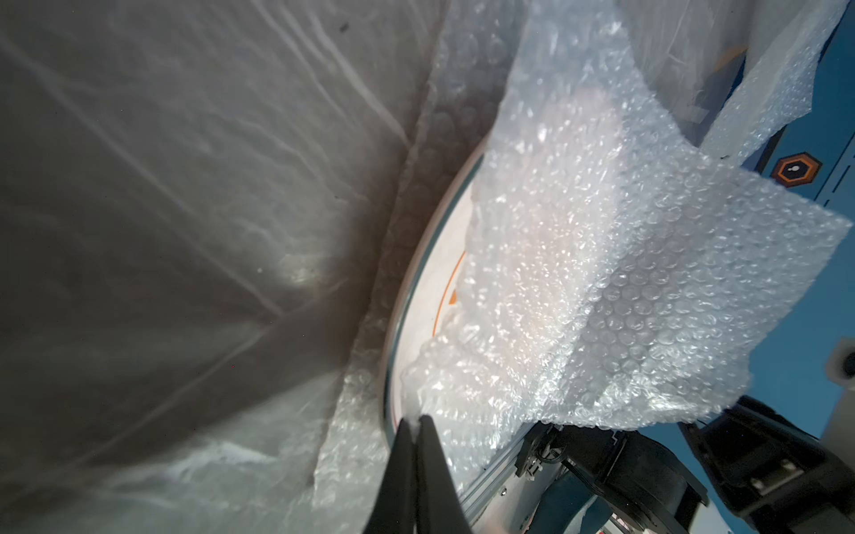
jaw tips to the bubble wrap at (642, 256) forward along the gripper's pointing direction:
10 cm
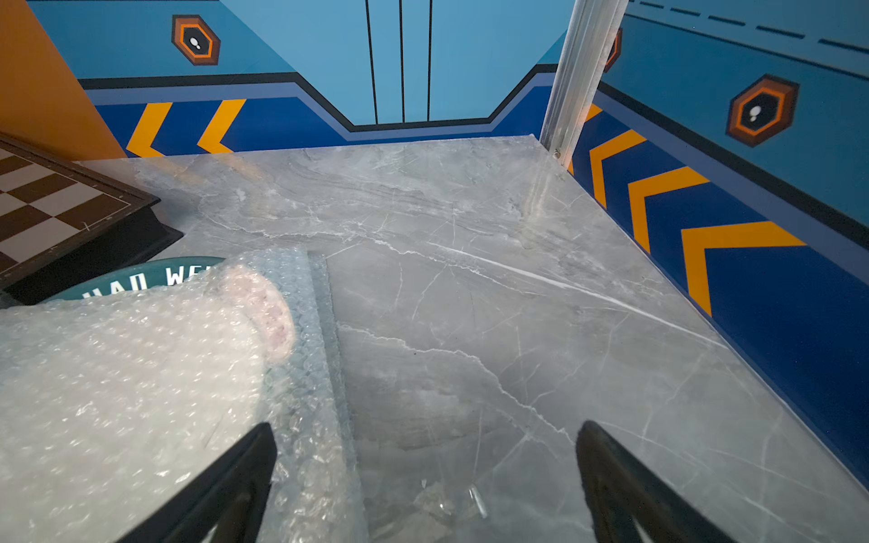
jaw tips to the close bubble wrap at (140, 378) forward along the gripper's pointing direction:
5 cm
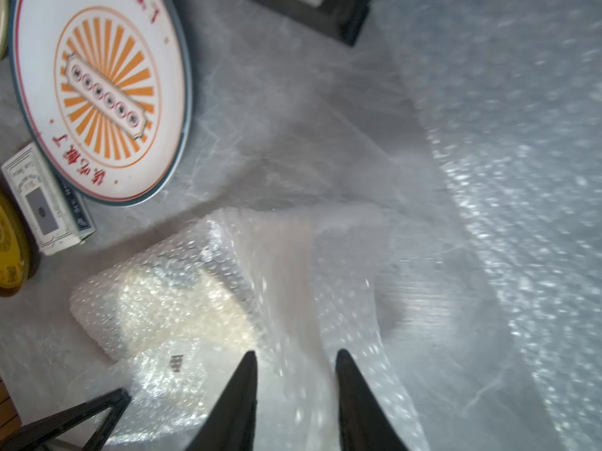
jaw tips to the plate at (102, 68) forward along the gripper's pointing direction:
18 cm
